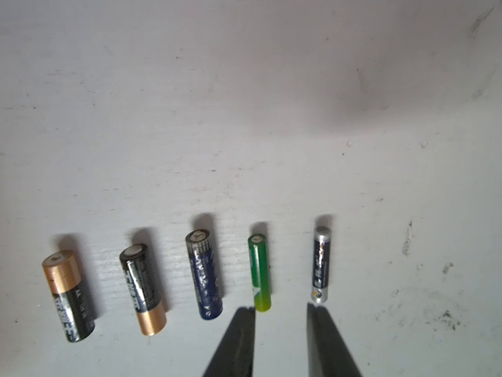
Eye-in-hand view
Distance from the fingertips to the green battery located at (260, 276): 6 cm.
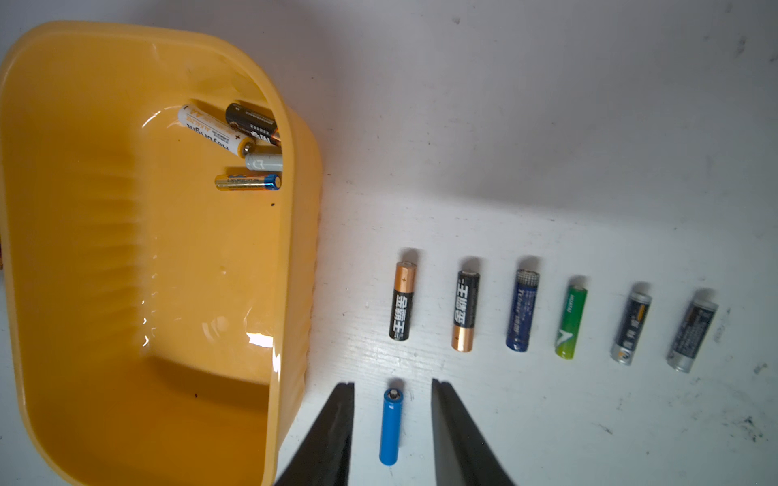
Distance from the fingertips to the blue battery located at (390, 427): 12 cm.
